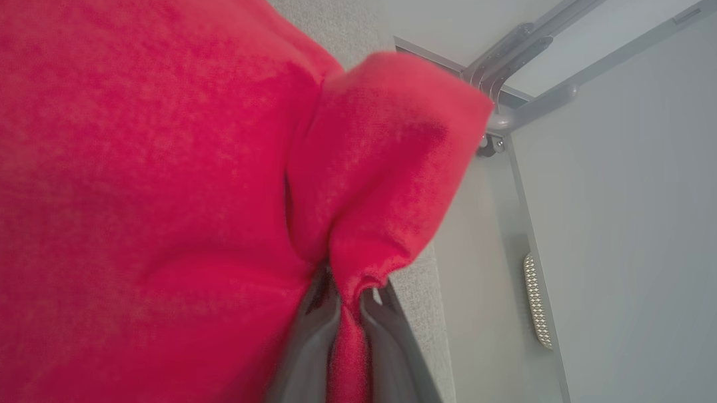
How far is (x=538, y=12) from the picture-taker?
2.265 feet

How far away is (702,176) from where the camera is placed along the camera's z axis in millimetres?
462

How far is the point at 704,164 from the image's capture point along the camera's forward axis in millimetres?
462

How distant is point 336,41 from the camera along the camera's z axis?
0.192 m

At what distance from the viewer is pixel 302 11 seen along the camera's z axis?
18.2 cm

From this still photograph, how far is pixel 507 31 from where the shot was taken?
2.375 feet

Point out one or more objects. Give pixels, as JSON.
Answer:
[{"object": "garment", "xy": [120, 202]}]

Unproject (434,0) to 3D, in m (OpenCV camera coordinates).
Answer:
(0.142, -0.374, 0.652)

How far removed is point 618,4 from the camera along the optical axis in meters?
0.664

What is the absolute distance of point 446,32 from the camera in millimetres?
721
